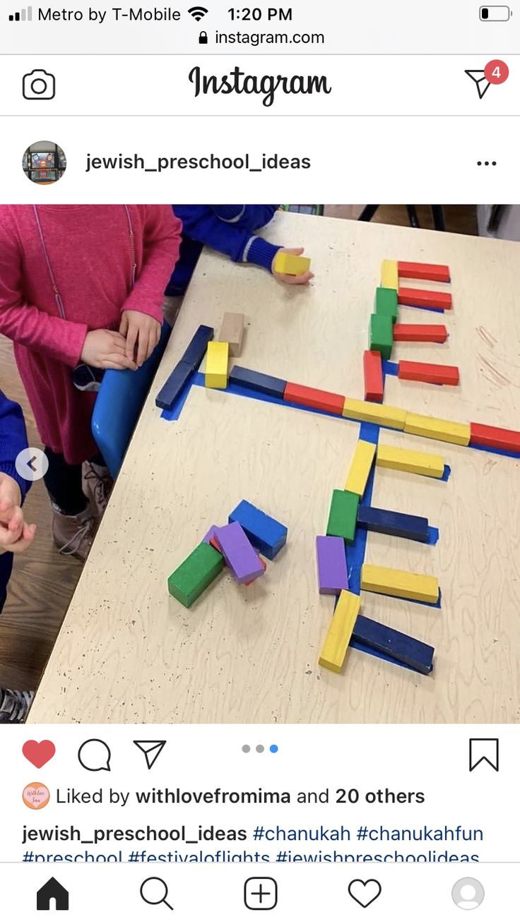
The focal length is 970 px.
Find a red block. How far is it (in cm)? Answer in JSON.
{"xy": [314, 398], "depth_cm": 119.1}
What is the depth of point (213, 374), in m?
1.200
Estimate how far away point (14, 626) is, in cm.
154.9
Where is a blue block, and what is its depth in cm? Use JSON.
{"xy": [394, 644], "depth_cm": 98.1}
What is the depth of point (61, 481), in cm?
152.0
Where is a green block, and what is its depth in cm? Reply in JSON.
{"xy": [195, 574], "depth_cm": 100.4}
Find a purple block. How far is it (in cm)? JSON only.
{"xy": [239, 553], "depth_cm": 101.6}
